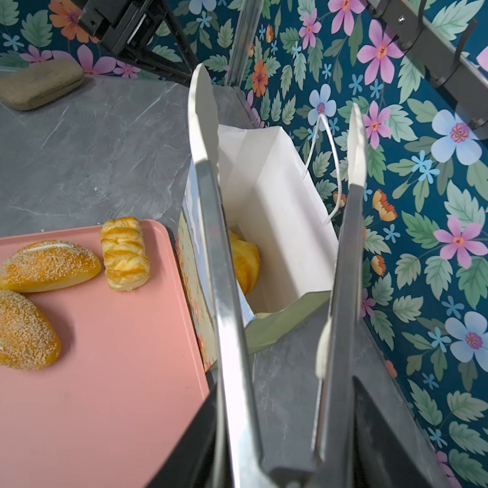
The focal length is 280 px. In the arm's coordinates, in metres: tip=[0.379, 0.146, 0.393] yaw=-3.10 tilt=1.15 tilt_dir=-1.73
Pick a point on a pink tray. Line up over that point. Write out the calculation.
Pink tray: pixel (84, 423)
Spot straight below the gripper: (282, 390)
Gap right in the image ≈ -0.098 m
Gap up in the image ≈ 0.015 m, after correcting for the viewing angle (in raw pixels, the point is below the landing spot)
Image right, in the arm's axes = (cos(yaw), sin(yaw)) = (cos(-3.10), sin(-3.10)) = (-0.999, -0.042)
Image up, in the arm's axes = (-sin(yaw), cos(yaw)) = (0.042, -0.999)
Move = gap right × image right + gap up × image up = -0.098 × (-0.999, -0.042) + 0.015 × (0.042, -0.999) = (0.099, -0.011) m
Goal = tip + move = (0.379, 0.146) + (0.099, -0.011) = (0.478, 0.135) m
Length of the move = √(0.099² + (-0.011)²) = 0.100 m
Lined up to begin with (within 0.02 m)? 0.100 ≥ 0.02, so no
